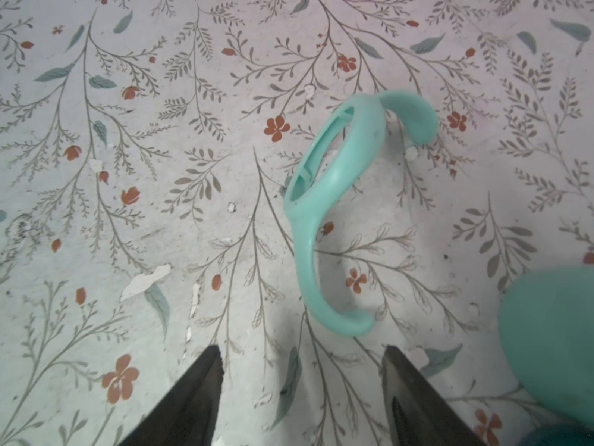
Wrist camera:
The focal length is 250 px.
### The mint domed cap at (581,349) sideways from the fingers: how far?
11.0 centimetres to the right, approximately.

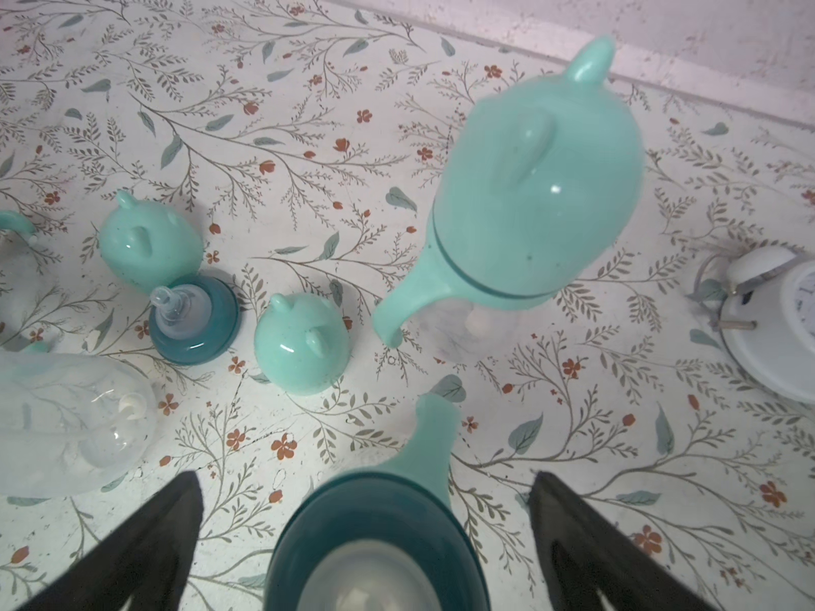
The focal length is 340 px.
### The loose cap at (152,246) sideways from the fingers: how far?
16.1 centimetres to the left, approximately.

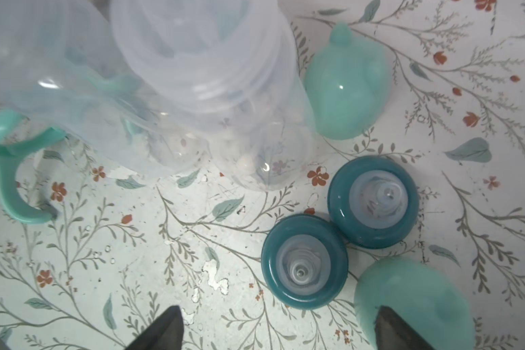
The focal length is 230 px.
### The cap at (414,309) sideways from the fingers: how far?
8.0 centimetres to the right, approximately.

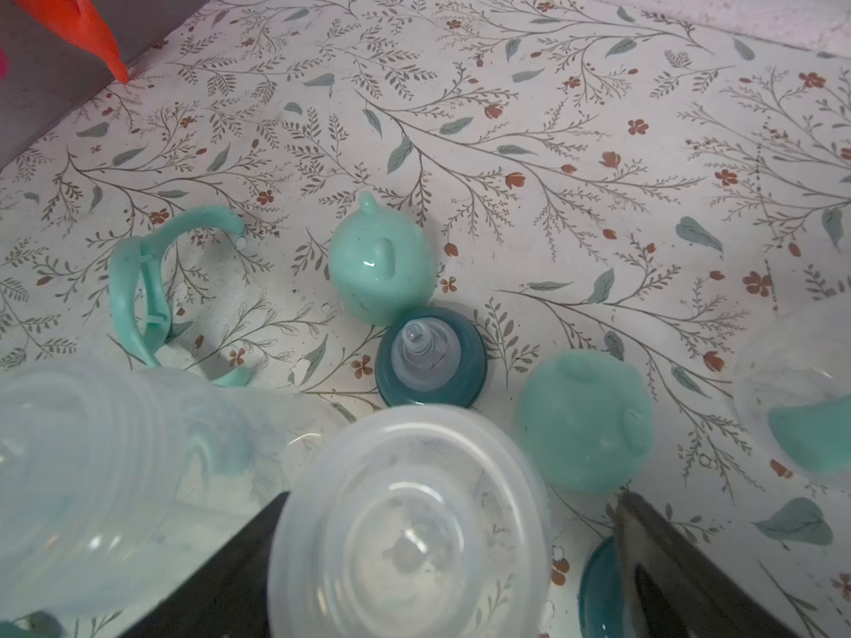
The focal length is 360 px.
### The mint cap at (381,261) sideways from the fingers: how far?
4.6 centimetres to the left, approximately.

